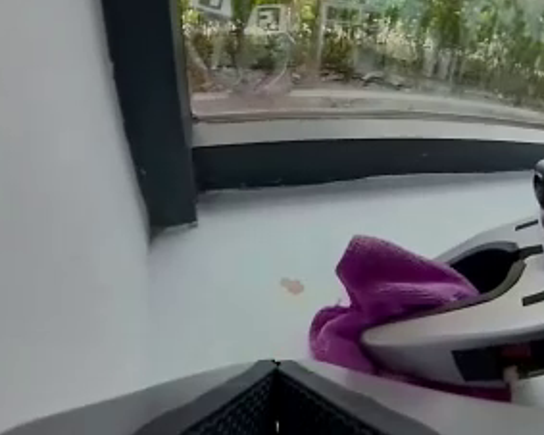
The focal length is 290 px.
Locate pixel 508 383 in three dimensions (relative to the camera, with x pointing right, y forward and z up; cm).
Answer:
(9.6, 8.8, -6.7)

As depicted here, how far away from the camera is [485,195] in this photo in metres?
0.318

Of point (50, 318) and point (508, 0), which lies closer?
point (50, 318)

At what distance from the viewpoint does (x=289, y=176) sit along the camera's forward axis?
0.300 m

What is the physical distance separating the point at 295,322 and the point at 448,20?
0.431 meters

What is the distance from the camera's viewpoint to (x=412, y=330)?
12.0 centimetres

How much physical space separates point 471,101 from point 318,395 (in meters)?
0.502

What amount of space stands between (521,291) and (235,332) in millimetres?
157

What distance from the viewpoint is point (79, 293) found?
105mm

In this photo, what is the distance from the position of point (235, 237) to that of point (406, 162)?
0.223m

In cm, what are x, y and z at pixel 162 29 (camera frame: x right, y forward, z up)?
(-6.8, 15.6, 11.7)

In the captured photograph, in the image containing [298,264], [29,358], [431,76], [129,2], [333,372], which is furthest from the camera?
[431,76]

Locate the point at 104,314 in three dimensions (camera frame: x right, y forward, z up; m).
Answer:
(-0.080, 0.125, -0.047)

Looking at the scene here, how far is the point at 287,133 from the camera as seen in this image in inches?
11.55

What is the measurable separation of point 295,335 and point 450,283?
0.324 ft

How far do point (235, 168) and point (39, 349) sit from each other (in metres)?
0.232

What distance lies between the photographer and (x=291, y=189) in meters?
0.303

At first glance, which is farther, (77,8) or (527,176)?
(527,176)

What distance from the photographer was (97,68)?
0.456 feet

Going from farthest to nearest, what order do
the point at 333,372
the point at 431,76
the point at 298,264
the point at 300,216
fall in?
the point at 431,76 → the point at 300,216 → the point at 298,264 → the point at 333,372

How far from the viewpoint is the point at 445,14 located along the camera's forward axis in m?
0.313

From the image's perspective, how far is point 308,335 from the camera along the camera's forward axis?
17.8 cm

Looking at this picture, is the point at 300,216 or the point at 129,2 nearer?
the point at 129,2
